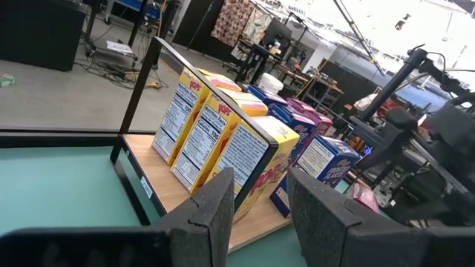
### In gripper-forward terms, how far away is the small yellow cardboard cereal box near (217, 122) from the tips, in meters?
Close to 0.157 metres.

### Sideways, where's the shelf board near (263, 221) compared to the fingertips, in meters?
Best guess: 0.022 metres right.

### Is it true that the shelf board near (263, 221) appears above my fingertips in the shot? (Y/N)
N.

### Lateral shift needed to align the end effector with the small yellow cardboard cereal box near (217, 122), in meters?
0.035 metres left to line up with the small yellow cardboard cereal box near (217, 122).

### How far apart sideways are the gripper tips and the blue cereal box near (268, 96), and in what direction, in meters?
I'd say 0.034 metres right.

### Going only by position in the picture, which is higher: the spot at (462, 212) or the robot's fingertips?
The robot's fingertips are higher in the picture.

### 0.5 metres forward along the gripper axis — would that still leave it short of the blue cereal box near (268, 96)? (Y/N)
N.

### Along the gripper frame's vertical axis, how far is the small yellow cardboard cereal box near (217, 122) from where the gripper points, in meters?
The up/down offset of the small yellow cardboard cereal box near (217, 122) from the tool axis, in gripper coordinates, is 0.021 metres down.

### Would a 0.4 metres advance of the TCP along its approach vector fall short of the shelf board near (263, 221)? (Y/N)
N.

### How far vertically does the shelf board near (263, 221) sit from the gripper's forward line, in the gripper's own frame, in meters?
Move 0.174 metres down.

